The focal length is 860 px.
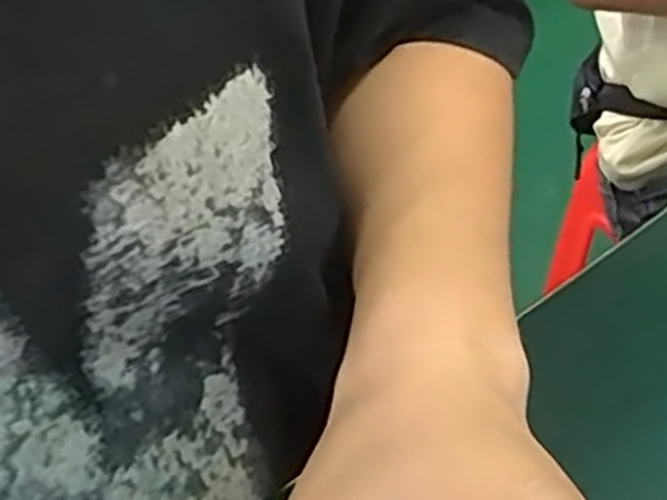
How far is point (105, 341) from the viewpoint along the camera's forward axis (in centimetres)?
25.6

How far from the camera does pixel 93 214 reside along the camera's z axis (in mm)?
217

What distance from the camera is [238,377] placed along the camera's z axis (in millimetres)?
300

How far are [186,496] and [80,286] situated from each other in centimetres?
8.9

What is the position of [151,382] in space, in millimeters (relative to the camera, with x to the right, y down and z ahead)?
(-52, 40, 274)

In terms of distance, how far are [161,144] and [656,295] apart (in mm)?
221

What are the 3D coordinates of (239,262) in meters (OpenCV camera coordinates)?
(-0.024, 0.004, 0.255)

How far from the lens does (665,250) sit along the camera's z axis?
1.192 feet

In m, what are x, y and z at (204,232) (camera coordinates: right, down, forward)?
(-0.032, -0.004, 0.240)

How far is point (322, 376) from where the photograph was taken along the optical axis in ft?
1.09

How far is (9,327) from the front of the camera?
230 mm

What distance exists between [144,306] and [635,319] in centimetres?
19.6

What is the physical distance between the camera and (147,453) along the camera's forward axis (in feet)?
0.91

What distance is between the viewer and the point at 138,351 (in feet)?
0.88

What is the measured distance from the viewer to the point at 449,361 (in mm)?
223
